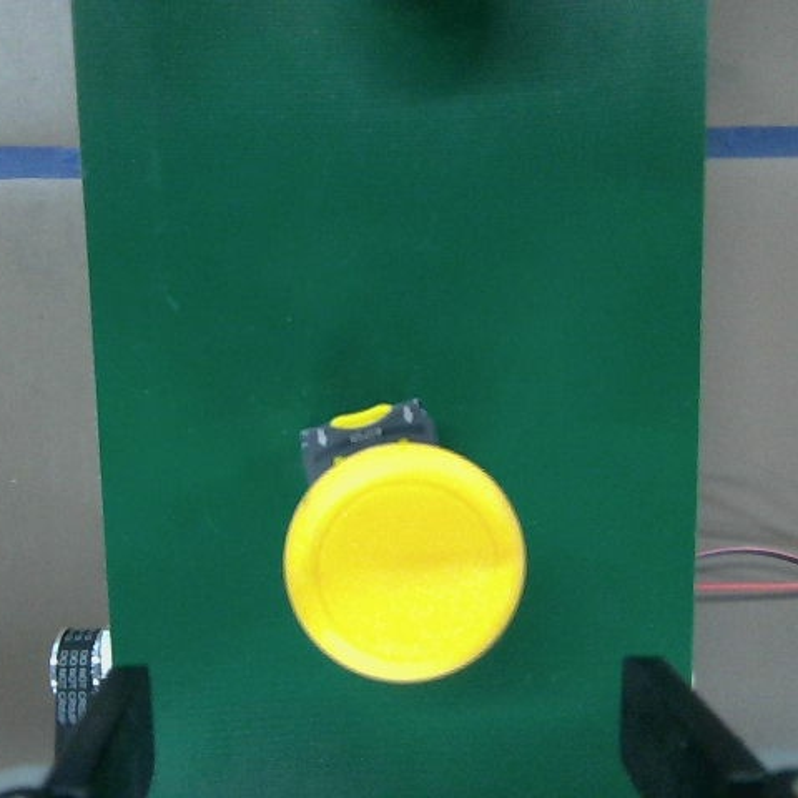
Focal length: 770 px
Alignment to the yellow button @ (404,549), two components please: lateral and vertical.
0.4 cm right / 2.9 cm up
